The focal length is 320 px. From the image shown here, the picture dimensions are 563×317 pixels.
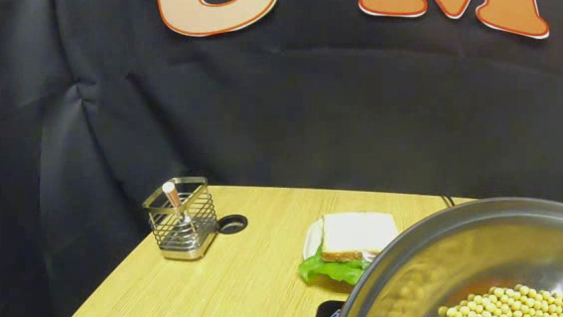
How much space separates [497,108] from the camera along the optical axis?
511 millimetres

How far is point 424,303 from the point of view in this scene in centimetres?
16.0

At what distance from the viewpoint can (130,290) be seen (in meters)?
0.354

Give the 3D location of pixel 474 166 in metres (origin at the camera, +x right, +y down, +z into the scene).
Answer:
(0.394, -0.003, 0.573)

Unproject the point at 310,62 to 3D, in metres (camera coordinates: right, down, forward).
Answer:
(0.052, -0.211, 0.580)

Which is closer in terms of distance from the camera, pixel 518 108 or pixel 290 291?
pixel 290 291

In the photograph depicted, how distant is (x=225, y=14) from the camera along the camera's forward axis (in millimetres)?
577

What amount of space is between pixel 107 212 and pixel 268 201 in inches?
16.28

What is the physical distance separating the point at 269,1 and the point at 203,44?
17.0 centimetres

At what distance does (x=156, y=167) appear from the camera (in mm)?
764

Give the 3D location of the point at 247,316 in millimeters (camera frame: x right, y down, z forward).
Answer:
(-38, 193, 305)

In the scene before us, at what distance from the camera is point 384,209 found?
52.1 cm

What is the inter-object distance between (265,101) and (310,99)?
0.090 meters

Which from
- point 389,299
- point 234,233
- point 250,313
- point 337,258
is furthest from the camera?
point 234,233

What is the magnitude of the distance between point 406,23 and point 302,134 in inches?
12.93

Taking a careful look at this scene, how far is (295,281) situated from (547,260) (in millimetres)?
286

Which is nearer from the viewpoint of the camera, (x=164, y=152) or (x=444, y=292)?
(x=444, y=292)

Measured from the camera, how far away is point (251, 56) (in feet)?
1.983

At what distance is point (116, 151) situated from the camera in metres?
0.709

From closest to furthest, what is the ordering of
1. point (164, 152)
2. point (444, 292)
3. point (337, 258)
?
1. point (444, 292)
2. point (337, 258)
3. point (164, 152)

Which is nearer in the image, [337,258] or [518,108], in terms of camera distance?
[337,258]

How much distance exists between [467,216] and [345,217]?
282 mm

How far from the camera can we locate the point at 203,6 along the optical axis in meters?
0.579
